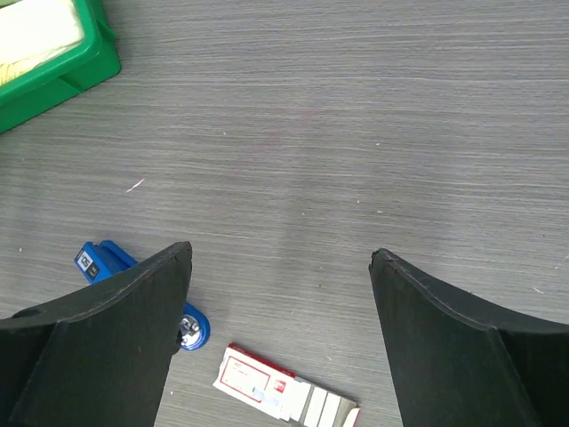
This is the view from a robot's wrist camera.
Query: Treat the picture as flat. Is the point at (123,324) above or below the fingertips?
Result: Below.
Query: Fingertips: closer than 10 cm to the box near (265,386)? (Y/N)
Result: N.
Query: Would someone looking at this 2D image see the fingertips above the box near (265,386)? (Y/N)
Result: Y.
